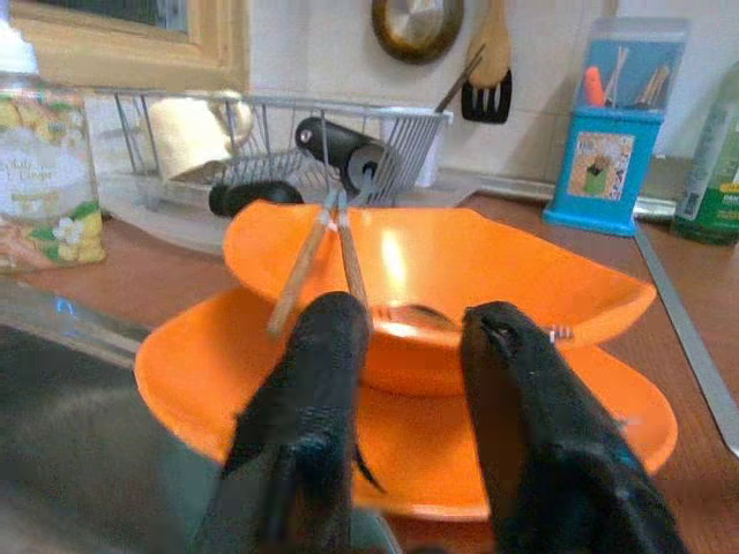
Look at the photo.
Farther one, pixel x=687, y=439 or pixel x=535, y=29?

Pixel x=535, y=29, I'd say.

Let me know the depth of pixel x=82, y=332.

10.1 inches, roughly.

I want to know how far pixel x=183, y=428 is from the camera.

6.1 inches or so.

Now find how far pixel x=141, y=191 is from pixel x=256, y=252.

About 11.8 inches, straight-line.

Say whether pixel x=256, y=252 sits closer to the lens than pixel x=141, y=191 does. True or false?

true

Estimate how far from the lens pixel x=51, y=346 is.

9.9 inches.

